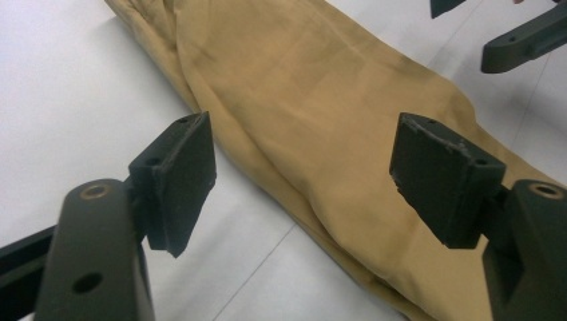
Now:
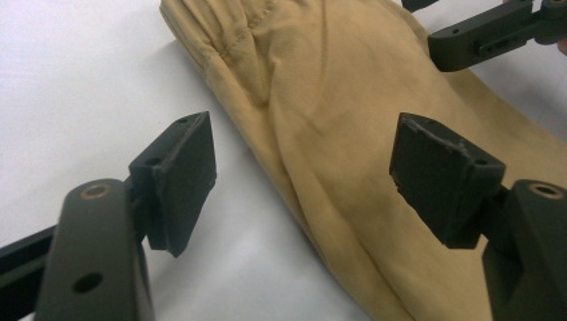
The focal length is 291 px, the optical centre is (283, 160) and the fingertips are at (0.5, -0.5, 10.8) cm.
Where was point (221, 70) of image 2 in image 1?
[140, 23]
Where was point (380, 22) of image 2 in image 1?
out of view
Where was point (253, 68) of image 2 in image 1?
[163, 20]
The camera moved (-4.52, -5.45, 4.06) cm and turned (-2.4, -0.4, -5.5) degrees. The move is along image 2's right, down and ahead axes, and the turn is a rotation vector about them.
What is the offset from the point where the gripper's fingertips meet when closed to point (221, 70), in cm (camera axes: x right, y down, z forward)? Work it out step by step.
Match in image 1: (140, 23)
Lens distortion: small
With the camera's turn undone = (140, 23) rotated by (2.4, 0.4, 5.5) degrees = (154, -5)
Disparity in y = -5 - 70 = -75 px
Pixels from centre = -5 - 160 = -165 px
Depth = (focal length * move down - pixels from centre * move ahead) / disparity = (291 * (-5.45) - (-165) * 4.06) / (-75) = (-1585.95 - (-669.9)) / (-75) = -916.05 / (-75) = 12.2 cm
Right of the camera = (x - centre x) * depth / focal length = (221 - 283) * 12.2 / 291 = -2.6 cm
Down from the camera = (y - centre y) * depth / focal length = (70 - 160) * 12.2 / 291 = -3.8 cm
From the fingertips = (right, down, depth) - fingertips = (-2.6, -3.8, 12.2) - (0.5, -0.5, 10.8) = (-3.1, -3.3, 1.4) cm
Between the fingers? no
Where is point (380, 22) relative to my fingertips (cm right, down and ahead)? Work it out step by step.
Match in image 1: out of view, so can't triangulate
Depth by eye ~ 12.2 cm
Right of the camera = (x - centre x) * depth / focal length = (380 - 283) * 12.2 / 291 = 4.1 cm
Down from the camera = (y - centre y) * depth / focal length = (22 - 160) * 12.2 / 291 = -5.8 cm
From the fingertips = (right, down, depth) - fingertips = (4.1, -5.8, 12.2) - (0.5, -0.5, 10.8) = (3.6, -5.3, 1.4) cm
Between the fingers? no
